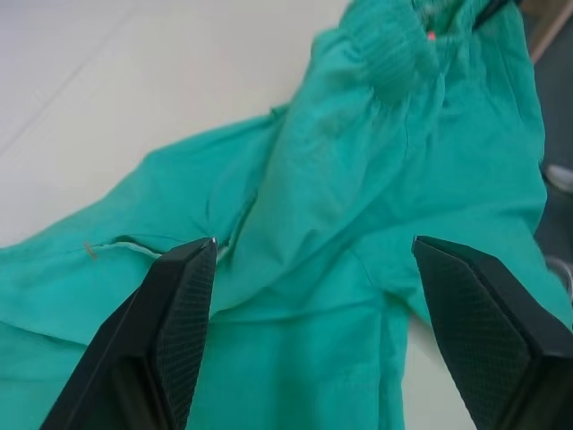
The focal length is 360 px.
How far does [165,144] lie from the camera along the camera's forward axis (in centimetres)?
25.7

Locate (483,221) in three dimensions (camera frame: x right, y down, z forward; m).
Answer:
(0.125, 0.003, 0.223)

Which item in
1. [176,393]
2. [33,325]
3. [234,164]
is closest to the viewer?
[176,393]

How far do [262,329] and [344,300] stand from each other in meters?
0.045

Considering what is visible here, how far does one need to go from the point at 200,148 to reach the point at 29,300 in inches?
4.90

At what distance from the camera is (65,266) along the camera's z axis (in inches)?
6.91

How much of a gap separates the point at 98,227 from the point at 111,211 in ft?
0.039

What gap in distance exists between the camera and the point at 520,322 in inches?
2.43

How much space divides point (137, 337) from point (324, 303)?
0.134 meters

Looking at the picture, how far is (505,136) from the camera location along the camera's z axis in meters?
0.250

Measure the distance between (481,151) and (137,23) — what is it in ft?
1.139

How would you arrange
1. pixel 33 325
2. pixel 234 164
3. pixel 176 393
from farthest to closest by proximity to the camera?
pixel 234 164 → pixel 33 325 → pixel 176 393

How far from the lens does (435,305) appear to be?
0.091 meters

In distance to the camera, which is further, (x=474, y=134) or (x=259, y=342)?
(x=474, y=134)

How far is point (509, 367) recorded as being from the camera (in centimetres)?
6.3

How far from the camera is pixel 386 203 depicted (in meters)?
0.213

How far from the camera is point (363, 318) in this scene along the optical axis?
183mm

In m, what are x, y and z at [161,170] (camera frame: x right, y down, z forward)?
(-0.076, -0.028, 0.215)

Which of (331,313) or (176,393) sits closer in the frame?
(176,393)

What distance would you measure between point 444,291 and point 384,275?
110mm

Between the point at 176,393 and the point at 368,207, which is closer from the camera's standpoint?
the point at 176,393

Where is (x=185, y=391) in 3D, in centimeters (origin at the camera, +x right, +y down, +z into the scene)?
(-2.1, 3.6, 7.2)

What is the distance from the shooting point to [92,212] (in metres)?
0.195
